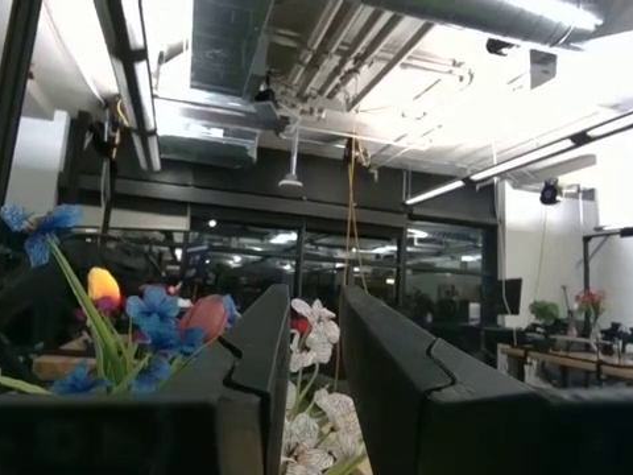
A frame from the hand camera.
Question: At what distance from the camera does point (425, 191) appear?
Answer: 5174 mm

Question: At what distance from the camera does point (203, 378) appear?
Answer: 62 mm

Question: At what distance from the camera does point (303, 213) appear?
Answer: 5026 mm

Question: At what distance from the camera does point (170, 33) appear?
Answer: 2926 mm

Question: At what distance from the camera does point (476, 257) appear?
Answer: 5250 mm

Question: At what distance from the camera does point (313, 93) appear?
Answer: 3734 mm

